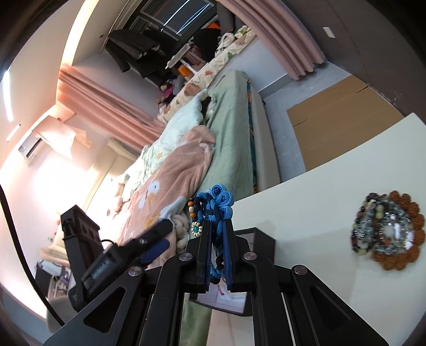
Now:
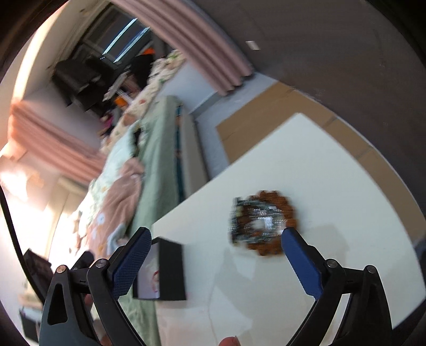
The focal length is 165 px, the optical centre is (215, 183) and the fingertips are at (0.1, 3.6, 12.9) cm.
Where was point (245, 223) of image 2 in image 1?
[379, 227]
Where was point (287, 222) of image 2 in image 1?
[415, 233]
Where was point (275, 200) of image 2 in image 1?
[408, 205]
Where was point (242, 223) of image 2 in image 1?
[376, 227]
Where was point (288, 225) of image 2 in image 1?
[417, 238]
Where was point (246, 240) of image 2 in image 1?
[381, 250]
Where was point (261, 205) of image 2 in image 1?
[396, 209]
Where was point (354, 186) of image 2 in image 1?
out of view
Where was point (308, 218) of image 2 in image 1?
out of view
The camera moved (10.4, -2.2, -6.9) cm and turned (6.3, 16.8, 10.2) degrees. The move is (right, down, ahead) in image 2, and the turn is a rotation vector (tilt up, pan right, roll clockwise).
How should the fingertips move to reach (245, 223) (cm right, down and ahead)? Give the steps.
In image 1: (379, 227)
Lens distortion: too large to triangulate
Depth ≈ 20.9 cm
Right of the camera ≈ 3.9 cm
Down from the camera ≈ 5.3 cm
Offset = (right, down, depth) − fingertips = (3.9, 5.3, 20.9) − (0.1, 3.6, 12.9) = (3.8, 1.7, 8.0) cm
Would closing now pinch that exact spot? no
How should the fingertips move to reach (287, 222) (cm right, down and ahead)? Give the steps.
In image 1: (415, 233)
Lens distortion: too large to triangulate
Depth ≈ 17.8 cm
Right of the camera ≈ 8.5 cm
Down from the camera ≈ 4.6 cm
Offset = (right, down, depth) − fingertips = (8.5, 4.6, 17.8) − (0.1, 3.6, 12.9) = (8.4, 1.0, 4.9) cm
Would closing now pinch that exact spot? no
